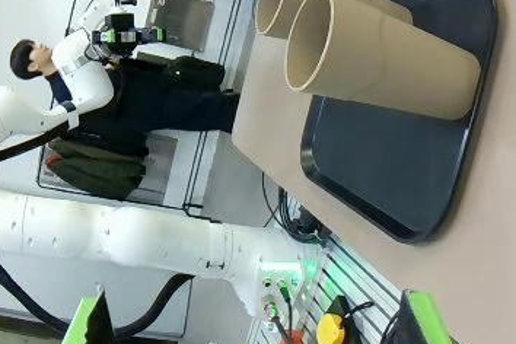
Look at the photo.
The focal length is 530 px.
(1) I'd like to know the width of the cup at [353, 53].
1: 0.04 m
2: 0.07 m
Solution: 2
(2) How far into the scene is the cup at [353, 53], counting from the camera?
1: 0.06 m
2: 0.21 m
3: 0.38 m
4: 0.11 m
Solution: 3
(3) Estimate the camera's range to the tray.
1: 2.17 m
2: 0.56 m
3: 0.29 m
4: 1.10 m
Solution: 2
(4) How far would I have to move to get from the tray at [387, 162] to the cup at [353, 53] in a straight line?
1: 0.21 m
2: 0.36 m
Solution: 1
